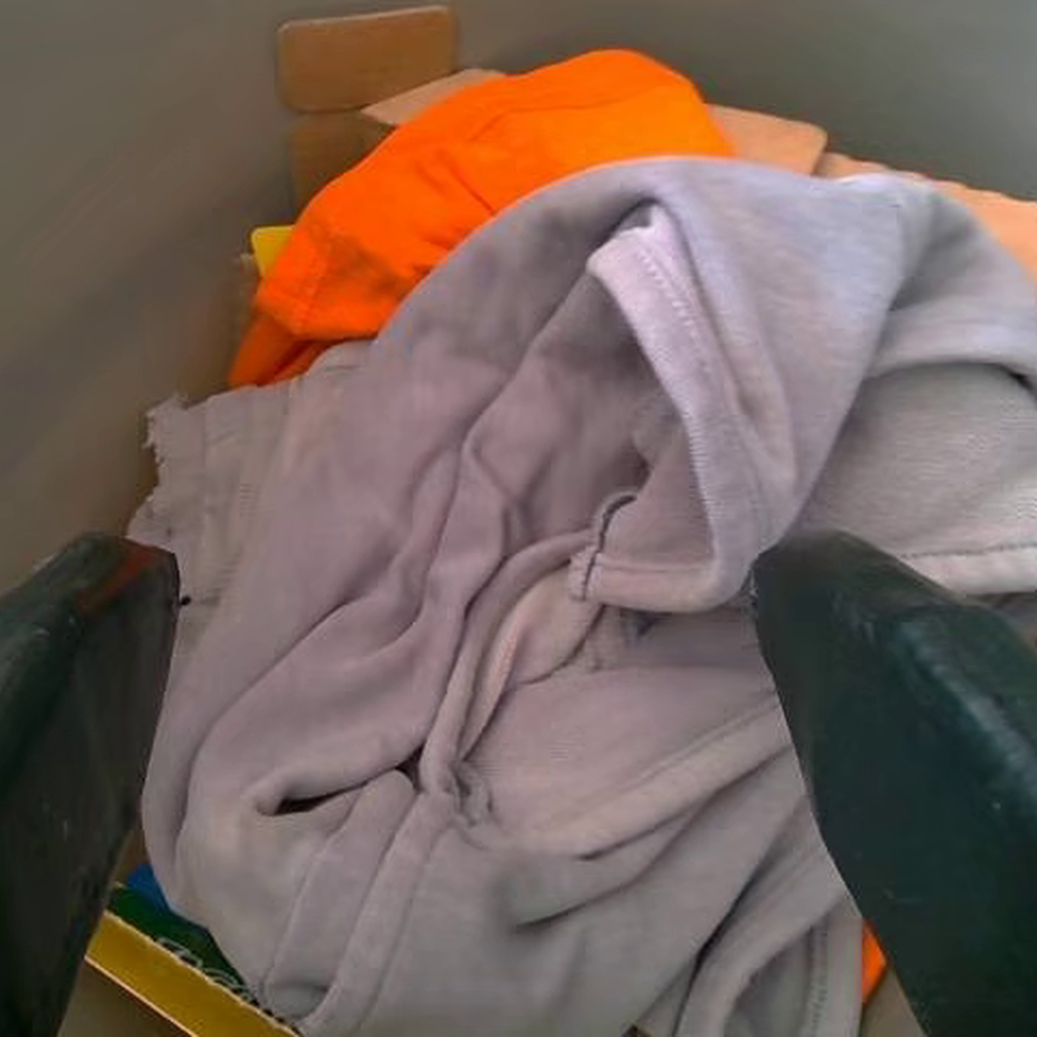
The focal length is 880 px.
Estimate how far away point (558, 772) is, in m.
0.20
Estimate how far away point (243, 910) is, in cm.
16.7
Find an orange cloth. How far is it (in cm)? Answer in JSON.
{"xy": [510, 135], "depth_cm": 20.2}
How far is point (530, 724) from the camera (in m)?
0.21
